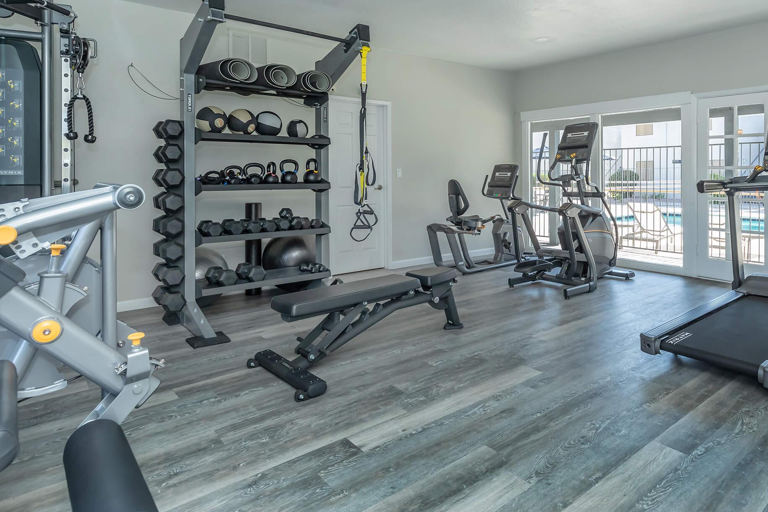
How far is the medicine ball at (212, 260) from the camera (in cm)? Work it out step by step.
Opposite edges: (202, 246), (202, 280)
True size: about 28.9 cm
Size in pixels = 280 - 246 = 34 px
Focal length: about 520 px
Distance = focal length * true size / size in pixels = 520 * 28.9 / 34 = 442.0 cm
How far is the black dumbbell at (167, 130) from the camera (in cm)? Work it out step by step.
Opposite edges: (152, 130), (183, 128)
True size: about 23.0 cm
Size in pixels = sqrt((183 - 152)^2 + (130 - 128)^2) = 31 px
Distance = focal length * true size / size in pixels = 520 * 23.0 / 31 = 385.8 cm
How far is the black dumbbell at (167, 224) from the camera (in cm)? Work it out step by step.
Opposite edges: (152, 226), (183, 226)
True size: about 22.6 cm
Size in pixels = 183 - 152 = 31 px
Distance = focal length * true size / size in pixels = 520 * 22.6 / 31 = 379.1 cm
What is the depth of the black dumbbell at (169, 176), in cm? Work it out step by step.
Opposite edges: (152, 178), (183, 177)
True size: about 22.8 cm
Size in pixels = sqrt((183 - 152)^2 + (178 - 177)^2) = 31 px
Distance = focal length * true size / size in pixels = 520 * 22.8 / 31 = 382.5 cm
